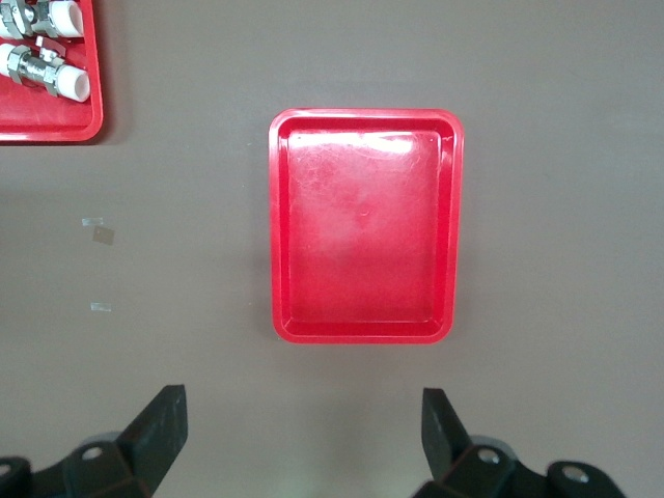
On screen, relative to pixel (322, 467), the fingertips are higher.
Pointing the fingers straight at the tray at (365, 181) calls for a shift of 5.9 cm to the right and 11.1 cm up.
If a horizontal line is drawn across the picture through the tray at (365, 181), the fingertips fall below it.
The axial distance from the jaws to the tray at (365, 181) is 42.9 cm.
